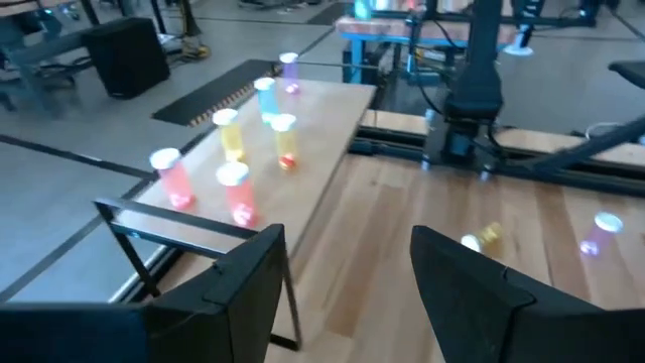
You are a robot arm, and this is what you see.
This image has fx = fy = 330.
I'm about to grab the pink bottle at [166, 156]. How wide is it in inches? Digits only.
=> 1.0
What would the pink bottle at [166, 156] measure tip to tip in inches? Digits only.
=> 2.5
